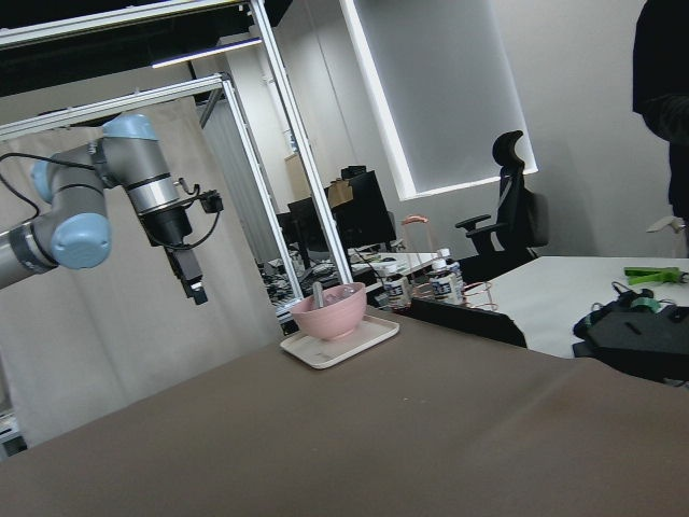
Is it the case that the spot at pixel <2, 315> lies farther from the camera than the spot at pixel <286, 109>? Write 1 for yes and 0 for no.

1

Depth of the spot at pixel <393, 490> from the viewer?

About 583 millimeters.

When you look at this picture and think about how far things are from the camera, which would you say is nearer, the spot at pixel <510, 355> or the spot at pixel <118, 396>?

The spot at pixel <510, 355>, by the look of it.

